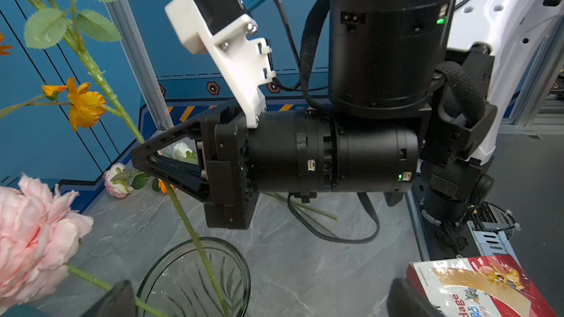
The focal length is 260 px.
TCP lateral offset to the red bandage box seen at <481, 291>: Right 28.8 cm
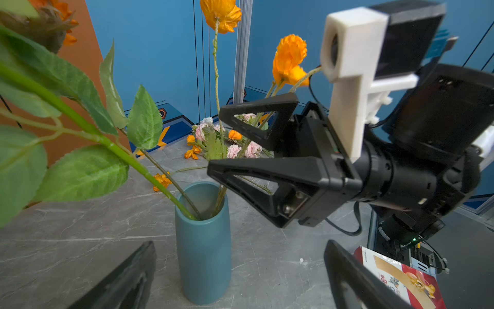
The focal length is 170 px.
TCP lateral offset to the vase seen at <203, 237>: Left 4.6 cm
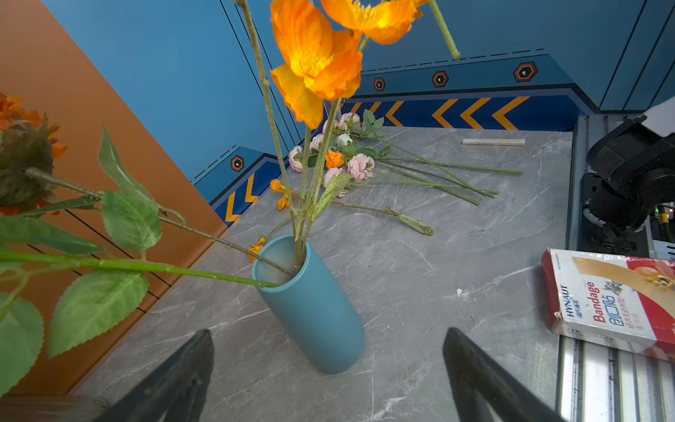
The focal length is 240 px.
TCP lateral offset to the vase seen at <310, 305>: Left 1.8 cm
